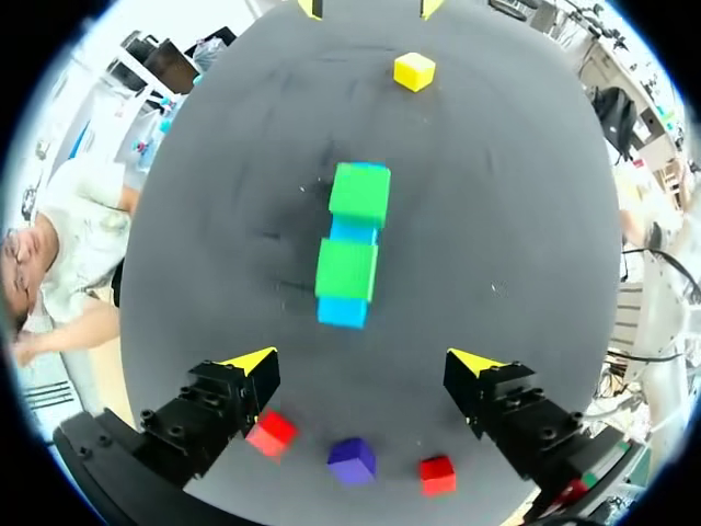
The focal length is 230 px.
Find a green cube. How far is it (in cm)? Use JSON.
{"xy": [346, 265], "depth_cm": 11.8}
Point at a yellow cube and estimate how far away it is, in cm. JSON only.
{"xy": [410, 76], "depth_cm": 16.6}
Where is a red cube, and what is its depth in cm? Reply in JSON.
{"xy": [274, 433], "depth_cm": 14.7}
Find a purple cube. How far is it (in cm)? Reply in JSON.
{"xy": [352, 459], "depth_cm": 13.7}
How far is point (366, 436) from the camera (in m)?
0.165
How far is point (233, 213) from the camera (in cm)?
19.1
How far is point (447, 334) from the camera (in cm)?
16.7
